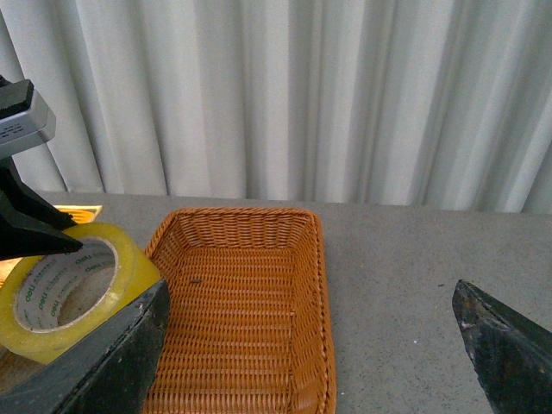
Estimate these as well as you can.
Out of point [312, 299] and point [46, 229], the one further from the camera is point [312, 299].
Measured from the camera, point [398, 59] is five hundred ninety-nine millimetres away.
From the lens, point [206, 216] is about five hundred fifty-seven millimetres away.
The depth of point [524, 258] is five hundred fifty-eight millimetres.
Looking at point [442, 172] and point [216, 384], the one further back is point [442, 172].
The distance from point [442, 172] to point [206, 216] is four hundred eighty-four millimetres.
